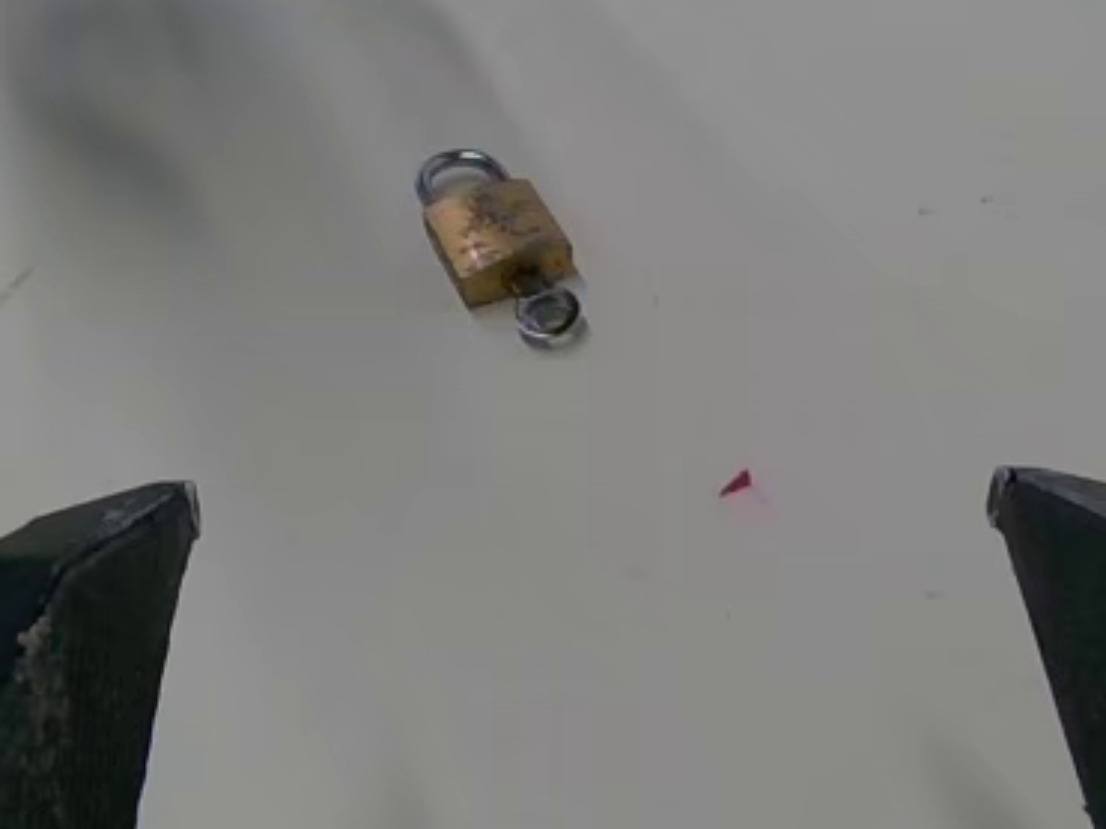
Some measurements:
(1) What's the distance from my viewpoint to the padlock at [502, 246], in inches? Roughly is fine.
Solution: 9 inches.
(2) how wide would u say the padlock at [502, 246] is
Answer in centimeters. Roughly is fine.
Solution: 2 centimeters wide.
